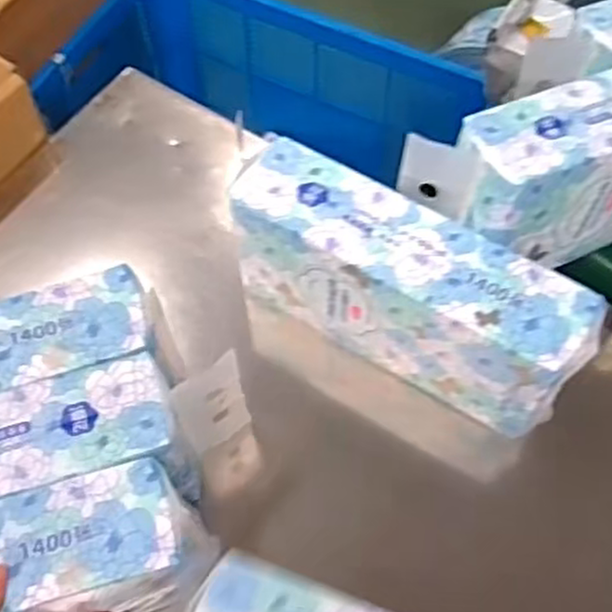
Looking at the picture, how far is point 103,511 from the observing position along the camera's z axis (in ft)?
1.728

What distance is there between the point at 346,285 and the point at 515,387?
17.9 centimetres

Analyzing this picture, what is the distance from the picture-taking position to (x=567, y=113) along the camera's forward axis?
2.143 ft

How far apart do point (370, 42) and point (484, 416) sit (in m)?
1.028

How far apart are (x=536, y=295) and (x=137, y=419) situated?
13.73 inches

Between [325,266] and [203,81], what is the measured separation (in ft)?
4.172

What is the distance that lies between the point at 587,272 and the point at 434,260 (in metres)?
0.254

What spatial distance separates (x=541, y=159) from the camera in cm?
61.5

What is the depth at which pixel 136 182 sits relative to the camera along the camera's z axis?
37.58 inches

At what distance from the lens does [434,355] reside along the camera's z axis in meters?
0.671

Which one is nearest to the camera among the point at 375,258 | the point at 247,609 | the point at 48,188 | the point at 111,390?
the point at 247,609

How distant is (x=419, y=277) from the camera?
625mm

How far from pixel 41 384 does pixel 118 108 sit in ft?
1.574

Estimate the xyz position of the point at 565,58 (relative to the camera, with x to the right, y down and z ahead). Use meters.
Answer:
(0.258, -0.243, 0.748)

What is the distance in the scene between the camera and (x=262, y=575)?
1.659 ft

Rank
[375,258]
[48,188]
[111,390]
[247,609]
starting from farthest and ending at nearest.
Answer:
[48,188], [375,258], [111,390], [247,609]

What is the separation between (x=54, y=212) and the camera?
92.5 cm

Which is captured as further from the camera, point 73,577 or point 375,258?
point 375,258

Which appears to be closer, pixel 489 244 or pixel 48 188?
pixel 489 244

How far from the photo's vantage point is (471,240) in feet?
2.128

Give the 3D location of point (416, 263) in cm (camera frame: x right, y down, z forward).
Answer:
(9.6, -3.5, 63.2)

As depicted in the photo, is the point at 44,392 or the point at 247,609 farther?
the point at 44,392

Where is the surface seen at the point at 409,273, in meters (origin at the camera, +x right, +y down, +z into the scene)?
(0.090, -0.026, 0.626)
